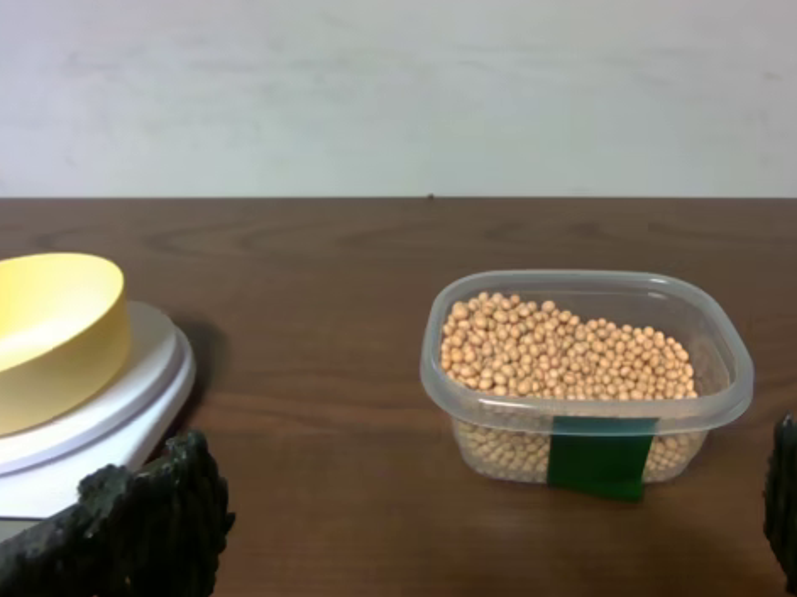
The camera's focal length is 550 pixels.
The Euclidean distance from the gripper fingertips to the scale located at (105, 411) is 10.9 in.
Distance from the fingertips to the beans located at (562, 344): 8.7 in.
From the lens, the bowl located at (21, 335) is about 12.8 in away.
In the gripper's forward direction, the gap from the tips to the green label located at (598, 459) measures 5.3 in.
